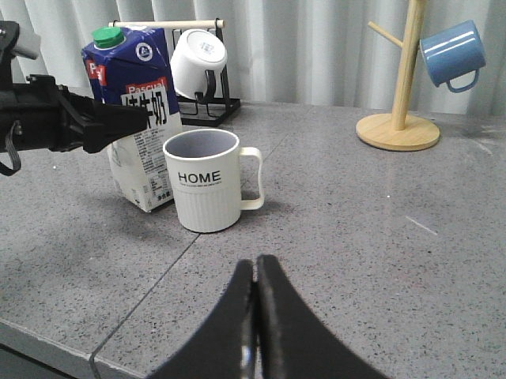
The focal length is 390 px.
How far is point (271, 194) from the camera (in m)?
0.506
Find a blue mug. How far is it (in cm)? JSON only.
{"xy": [452, 53], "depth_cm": 53.0}
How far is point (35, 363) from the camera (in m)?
0.347
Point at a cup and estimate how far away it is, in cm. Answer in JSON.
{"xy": [192, 165], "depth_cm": 39.2}
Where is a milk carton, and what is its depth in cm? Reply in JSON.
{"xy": [125, 59], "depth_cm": 38.8}
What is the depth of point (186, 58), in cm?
63.9
